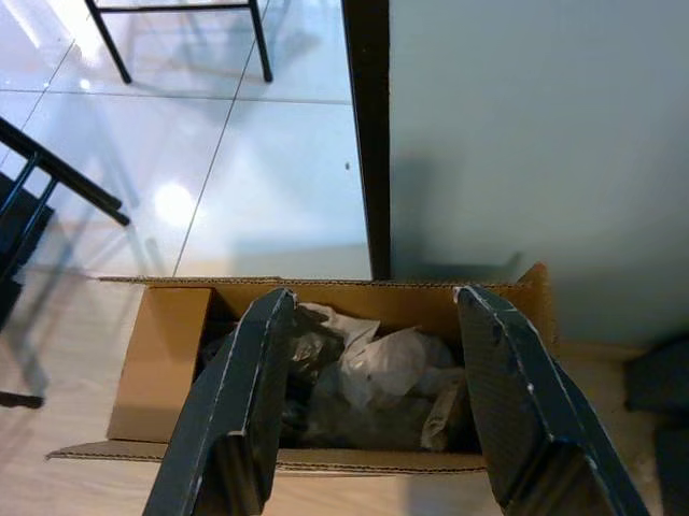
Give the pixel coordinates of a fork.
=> I can't answer that: there isn't a fork in the photo.
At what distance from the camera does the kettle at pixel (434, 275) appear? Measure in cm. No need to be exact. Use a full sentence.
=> I'd need a view that shows the kettle, and this one doesn't.
What is the true 3D distance from the point at (595, 127) to the point at (154, 225)? Measure in cm. No need to be exact. Tell me briefly.
=> They're about 86 cm apart.
Locate the cardboard box and estimate the distance from the camera (cm).
=> (163, 366), 49 cm
